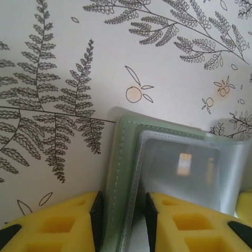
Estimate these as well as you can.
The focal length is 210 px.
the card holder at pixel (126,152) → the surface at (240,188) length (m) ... 0.090
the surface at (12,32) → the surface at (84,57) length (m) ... 0.028
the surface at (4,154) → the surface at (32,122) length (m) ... 0.016
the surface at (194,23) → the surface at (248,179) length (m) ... 0.109
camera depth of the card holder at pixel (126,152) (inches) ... 3.7
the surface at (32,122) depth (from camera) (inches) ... 3.1
